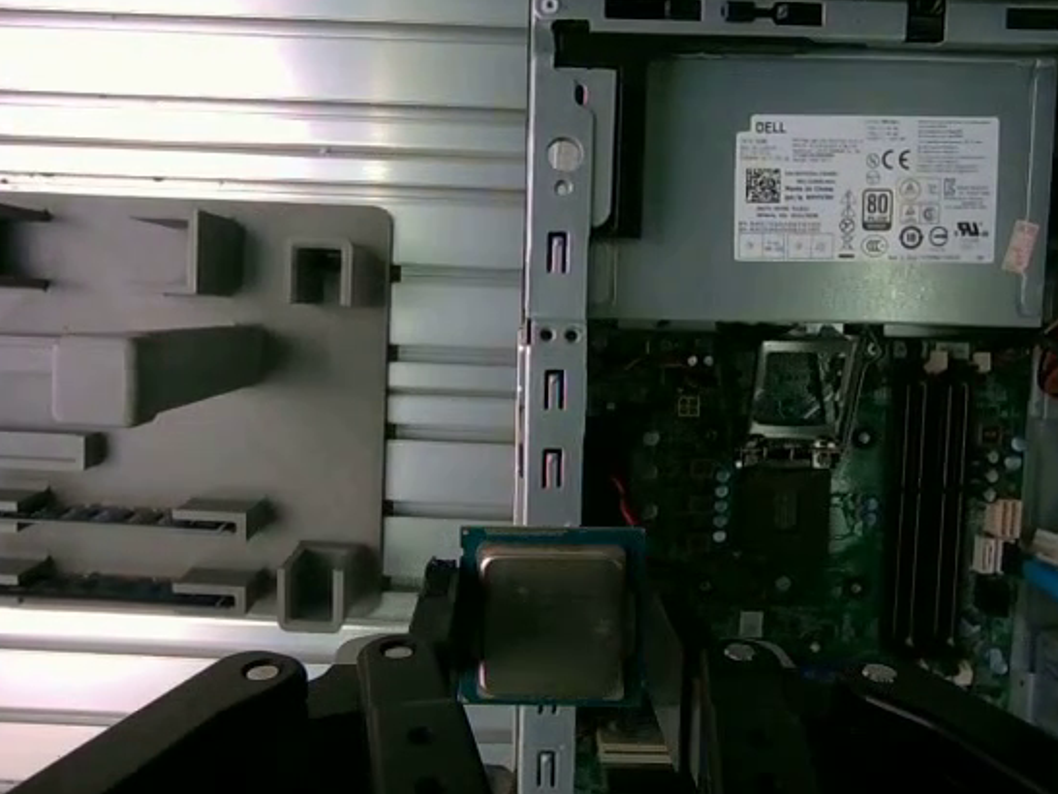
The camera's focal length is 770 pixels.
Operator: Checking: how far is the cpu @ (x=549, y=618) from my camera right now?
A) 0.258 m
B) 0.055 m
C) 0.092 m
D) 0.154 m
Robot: D
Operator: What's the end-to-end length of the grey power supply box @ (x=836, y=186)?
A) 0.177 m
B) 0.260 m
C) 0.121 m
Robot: C
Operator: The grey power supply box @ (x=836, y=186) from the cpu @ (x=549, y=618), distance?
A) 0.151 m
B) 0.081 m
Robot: A
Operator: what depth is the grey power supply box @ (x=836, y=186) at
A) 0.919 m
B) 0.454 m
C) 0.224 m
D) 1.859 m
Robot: C
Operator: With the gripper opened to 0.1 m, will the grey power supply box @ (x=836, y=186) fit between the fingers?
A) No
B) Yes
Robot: B
